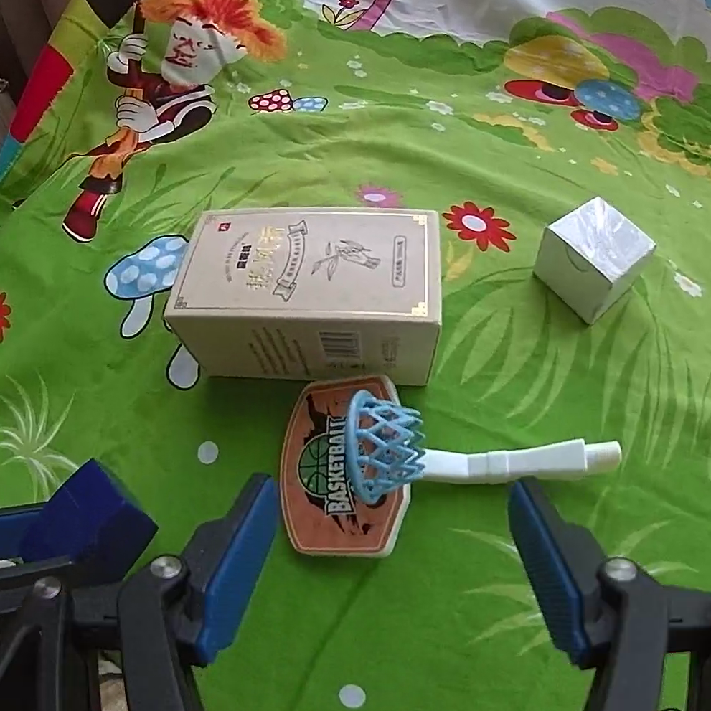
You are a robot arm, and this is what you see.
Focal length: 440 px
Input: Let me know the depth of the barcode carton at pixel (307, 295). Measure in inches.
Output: 5.6 inches.
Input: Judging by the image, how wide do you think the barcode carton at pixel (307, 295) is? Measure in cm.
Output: 6.7 centimeters.
